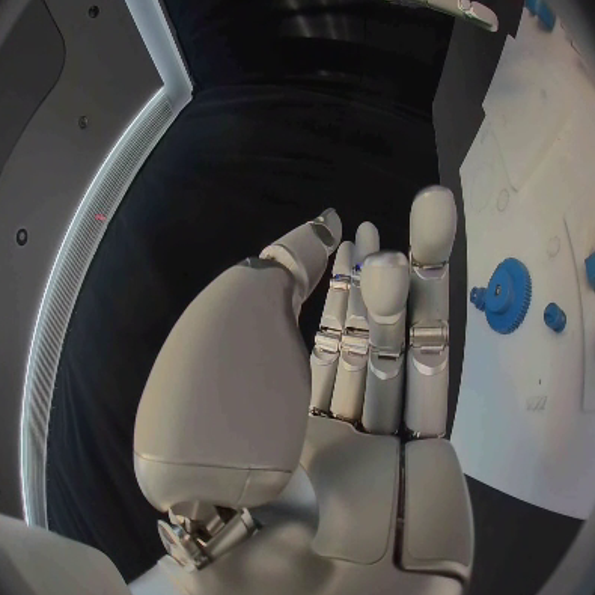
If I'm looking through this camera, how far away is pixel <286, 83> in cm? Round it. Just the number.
105
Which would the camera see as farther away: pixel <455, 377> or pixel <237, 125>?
pixel <237, 125>
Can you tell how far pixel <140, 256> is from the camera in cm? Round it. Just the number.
87
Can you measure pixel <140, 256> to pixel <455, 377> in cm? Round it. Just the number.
123
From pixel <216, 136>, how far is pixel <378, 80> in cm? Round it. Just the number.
97
